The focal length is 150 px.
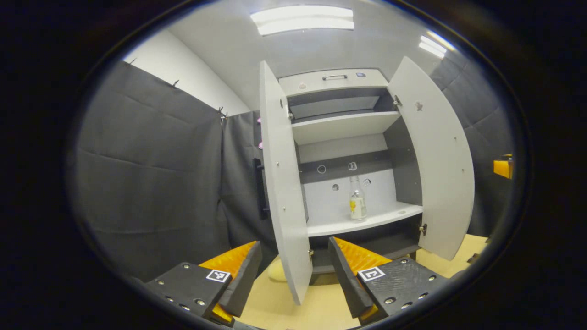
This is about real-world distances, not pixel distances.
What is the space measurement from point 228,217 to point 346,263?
3.526ft

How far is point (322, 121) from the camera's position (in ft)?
1.813

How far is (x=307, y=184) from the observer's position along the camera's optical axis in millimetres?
791

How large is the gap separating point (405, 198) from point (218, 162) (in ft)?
4.269

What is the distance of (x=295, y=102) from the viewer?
2.106ft

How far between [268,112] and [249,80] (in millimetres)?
2632

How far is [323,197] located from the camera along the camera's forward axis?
0.764 metres

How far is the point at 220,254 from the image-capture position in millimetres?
774

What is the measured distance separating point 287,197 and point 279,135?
174mm

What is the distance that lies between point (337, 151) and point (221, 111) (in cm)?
124.6

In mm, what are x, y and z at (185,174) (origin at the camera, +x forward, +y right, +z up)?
(765, -690, -52)

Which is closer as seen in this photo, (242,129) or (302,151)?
(302,151)

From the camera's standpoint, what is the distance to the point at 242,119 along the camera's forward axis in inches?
49.25

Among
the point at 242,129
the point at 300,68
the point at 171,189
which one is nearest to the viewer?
the point at 171,189

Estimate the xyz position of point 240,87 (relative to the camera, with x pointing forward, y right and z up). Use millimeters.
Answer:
(2344, -1013, 1763)

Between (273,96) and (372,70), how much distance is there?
23.18 inches

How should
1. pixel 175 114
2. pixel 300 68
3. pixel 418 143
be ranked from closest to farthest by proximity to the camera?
pixel 418 143 → pixel 175 114 → pixel 300 68

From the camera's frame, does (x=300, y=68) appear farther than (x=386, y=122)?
Yes

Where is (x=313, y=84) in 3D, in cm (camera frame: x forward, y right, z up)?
(56.7, 9.4, 43.2)

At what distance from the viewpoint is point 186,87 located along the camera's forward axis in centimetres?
107.6

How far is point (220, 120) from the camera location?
123.0 centimetres

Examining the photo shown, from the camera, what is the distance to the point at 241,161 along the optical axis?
109.6 cm

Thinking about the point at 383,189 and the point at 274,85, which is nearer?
the point at 274,85
